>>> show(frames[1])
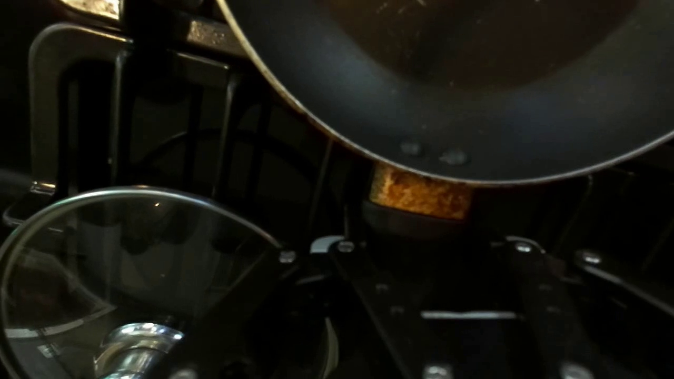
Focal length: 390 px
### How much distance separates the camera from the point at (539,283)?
~3.9 inches

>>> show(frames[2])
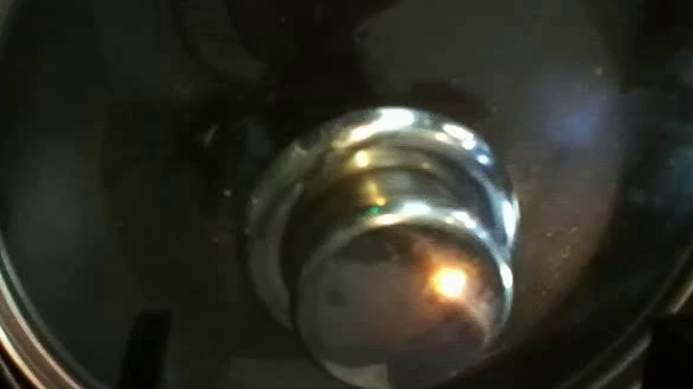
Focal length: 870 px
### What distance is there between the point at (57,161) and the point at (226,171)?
~1.5 inches

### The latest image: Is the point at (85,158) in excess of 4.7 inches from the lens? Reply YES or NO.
YES

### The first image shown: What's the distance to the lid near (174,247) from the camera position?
~8.1 inches

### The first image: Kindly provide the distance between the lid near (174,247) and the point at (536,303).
~6.9 inches

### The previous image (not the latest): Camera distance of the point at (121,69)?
~6.9 inches

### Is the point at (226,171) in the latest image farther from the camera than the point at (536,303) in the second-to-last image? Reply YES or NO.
YES

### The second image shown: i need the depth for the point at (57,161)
~7.5 inches

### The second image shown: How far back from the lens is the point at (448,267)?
~7.0 inches

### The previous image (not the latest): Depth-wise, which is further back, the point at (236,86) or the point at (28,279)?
the point at (28,279)

